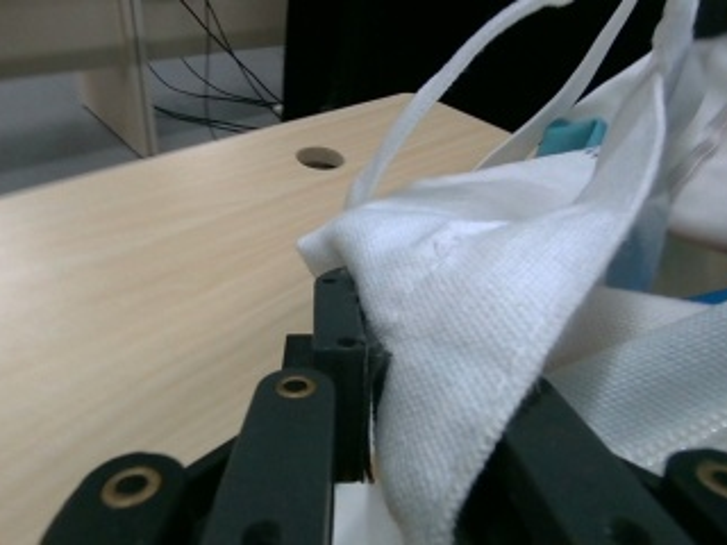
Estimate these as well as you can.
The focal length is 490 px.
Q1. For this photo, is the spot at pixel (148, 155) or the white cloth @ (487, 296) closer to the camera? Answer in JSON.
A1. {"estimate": "white cloth @ (487, 296)"}

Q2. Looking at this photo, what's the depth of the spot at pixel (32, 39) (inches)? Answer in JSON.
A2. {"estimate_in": 49.4}

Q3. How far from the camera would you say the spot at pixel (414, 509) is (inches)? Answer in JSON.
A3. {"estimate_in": 2.8}

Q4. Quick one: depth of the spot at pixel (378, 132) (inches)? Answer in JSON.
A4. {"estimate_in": 22.7}

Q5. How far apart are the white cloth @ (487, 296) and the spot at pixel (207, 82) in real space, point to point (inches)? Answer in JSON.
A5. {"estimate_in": 96.5}

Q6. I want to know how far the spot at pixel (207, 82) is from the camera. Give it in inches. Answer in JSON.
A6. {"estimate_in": 88.3}

